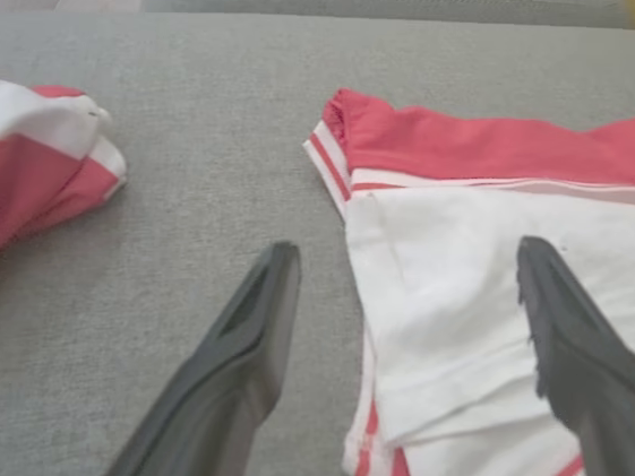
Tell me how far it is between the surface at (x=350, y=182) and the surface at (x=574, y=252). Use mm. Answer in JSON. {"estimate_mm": 93}
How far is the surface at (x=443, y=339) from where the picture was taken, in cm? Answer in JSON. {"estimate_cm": 17}
